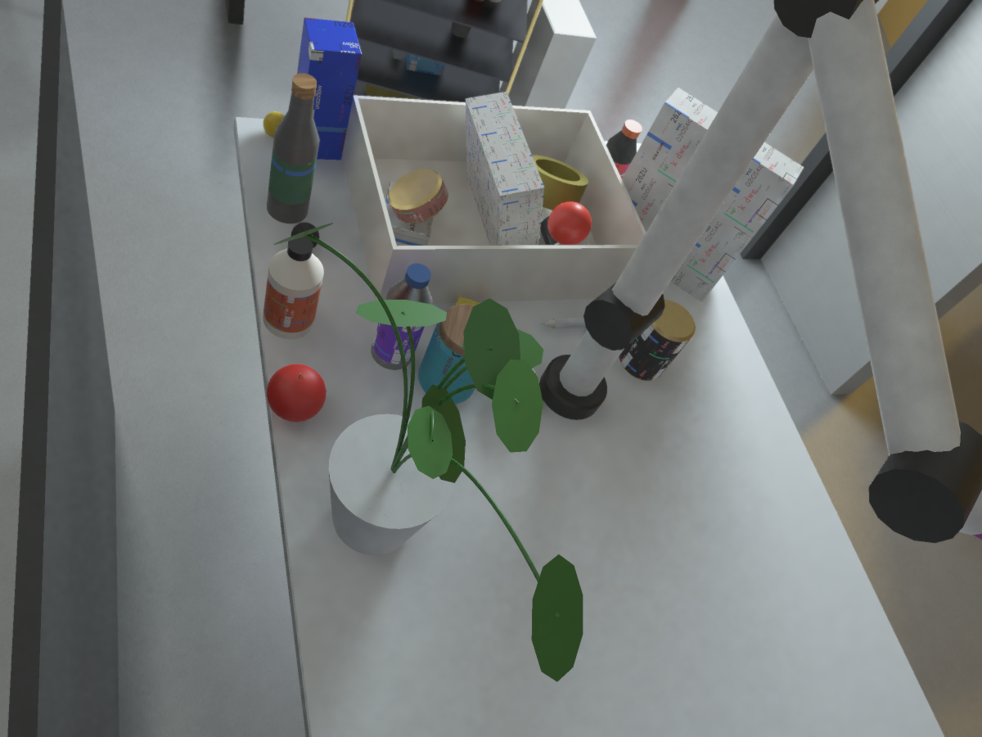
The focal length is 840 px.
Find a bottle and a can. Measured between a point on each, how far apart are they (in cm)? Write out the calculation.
Bottle: pixel (293, 290), depth ≈ 103.7 cm
Can: pixel (418, 196), depth ≈ 121.1 cm
Gap in the image plane ≈ 20.6 cm
Depth gap = 121.1 - 103.7 = 17.4 cm
Straight-line distance = sqrt(gap in the image plane^2 + depth gap^2) = sqrt(20.6^2 + 17.4^2) = 27.0 cm
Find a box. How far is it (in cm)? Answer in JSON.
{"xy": [502, 172], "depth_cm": 118.2}
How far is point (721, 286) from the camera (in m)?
1.431
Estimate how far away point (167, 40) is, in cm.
270.0
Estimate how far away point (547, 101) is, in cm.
273.6
